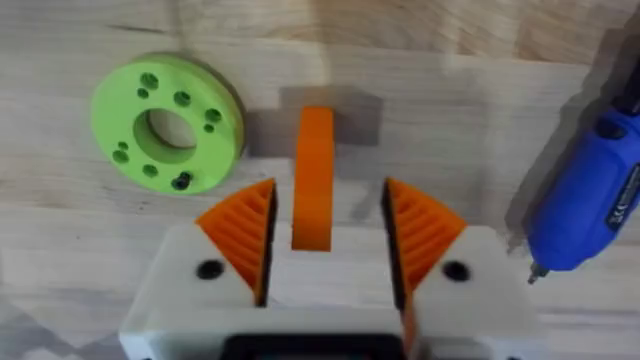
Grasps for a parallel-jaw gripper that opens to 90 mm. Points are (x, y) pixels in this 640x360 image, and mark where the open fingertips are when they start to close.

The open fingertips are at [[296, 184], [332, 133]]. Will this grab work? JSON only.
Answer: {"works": false, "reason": "finger_hits_object"}

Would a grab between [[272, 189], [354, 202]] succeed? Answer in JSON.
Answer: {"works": true}

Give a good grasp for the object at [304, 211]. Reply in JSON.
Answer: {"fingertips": [[275, 181], [352, 182]]}

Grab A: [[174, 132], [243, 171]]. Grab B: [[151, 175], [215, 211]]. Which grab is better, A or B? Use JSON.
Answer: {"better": "A", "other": "finger_hits_object"}

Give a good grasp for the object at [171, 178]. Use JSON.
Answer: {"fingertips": [[96, 63], [171, 121]]}

